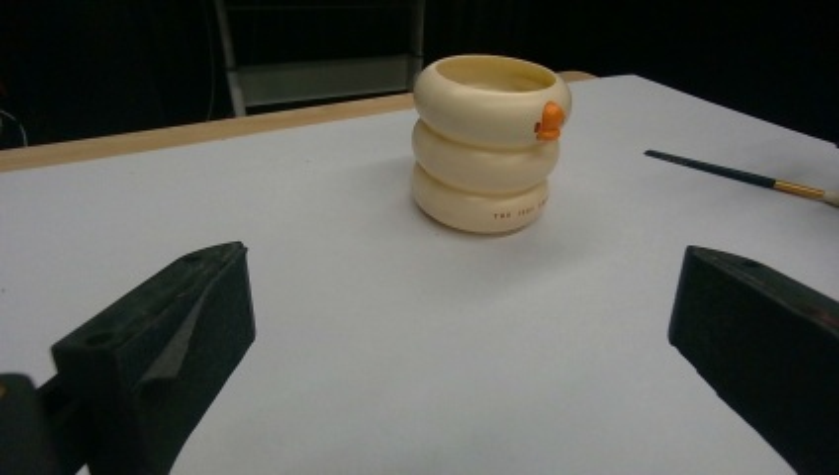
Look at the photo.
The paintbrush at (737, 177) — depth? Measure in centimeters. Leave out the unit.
39.4

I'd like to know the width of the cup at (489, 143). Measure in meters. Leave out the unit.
0.096

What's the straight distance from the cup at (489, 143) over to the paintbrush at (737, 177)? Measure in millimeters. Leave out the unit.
288

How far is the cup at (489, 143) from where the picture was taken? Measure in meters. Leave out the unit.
0.256

